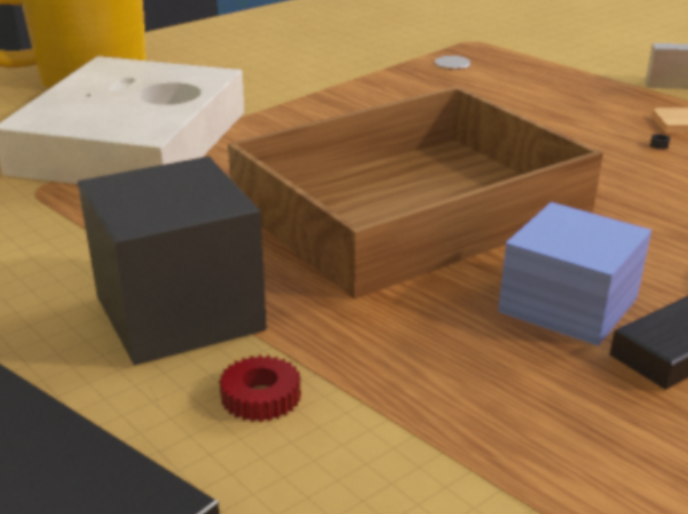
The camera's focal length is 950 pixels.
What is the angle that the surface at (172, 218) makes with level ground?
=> 1 deg
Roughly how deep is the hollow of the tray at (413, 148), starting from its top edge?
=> 3 centimetres
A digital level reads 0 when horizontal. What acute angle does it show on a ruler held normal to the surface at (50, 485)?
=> 90 deg
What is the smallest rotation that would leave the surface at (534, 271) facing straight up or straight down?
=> 90 deg
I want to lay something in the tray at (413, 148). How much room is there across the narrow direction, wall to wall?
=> 10 centimetres
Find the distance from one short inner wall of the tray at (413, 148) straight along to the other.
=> 13 centimetres
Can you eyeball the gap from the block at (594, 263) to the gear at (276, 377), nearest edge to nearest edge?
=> 9 centimetres
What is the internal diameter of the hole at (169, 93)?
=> 3 centimetres
